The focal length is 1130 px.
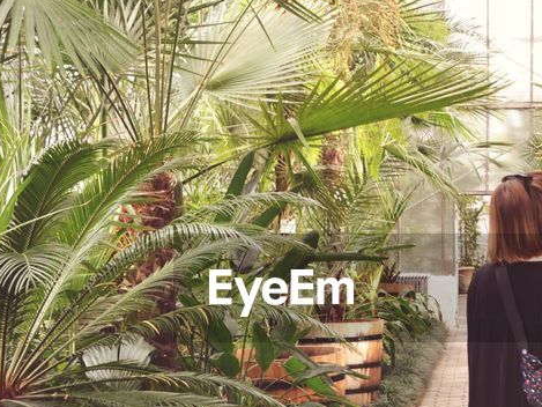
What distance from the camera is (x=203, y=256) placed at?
3340 mm

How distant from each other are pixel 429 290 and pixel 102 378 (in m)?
15.5

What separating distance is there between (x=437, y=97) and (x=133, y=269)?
116 centimetres

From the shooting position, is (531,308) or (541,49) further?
(541,49)

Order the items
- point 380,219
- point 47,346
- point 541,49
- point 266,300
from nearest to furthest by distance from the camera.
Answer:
point 47,346
point 266,300
point 380,219
point 541,49

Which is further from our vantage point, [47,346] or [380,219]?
[380,219]

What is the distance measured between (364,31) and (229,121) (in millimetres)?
1400

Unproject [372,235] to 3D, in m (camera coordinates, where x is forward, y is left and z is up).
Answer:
(8.69, -0.79, -0.24)

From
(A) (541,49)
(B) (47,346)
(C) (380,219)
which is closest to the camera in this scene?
(B) (47,346)

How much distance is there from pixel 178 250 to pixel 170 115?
141cm

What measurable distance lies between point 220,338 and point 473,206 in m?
17.4

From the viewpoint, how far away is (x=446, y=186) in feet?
31.1

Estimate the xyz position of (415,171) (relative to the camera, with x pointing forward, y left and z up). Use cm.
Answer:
(1290, -166, 37)

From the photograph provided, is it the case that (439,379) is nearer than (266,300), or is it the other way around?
(266,300)

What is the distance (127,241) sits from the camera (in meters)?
4.44

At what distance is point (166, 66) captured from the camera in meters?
4.77

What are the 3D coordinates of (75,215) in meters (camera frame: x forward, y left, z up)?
(3.21, 0.54, -0.04)

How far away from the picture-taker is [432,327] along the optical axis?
49.0 ft

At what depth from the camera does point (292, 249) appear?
11.9ft

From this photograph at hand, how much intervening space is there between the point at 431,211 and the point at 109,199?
652 inches

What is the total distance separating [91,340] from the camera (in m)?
3.19

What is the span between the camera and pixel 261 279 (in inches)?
154

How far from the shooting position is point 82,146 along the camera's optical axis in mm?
3133
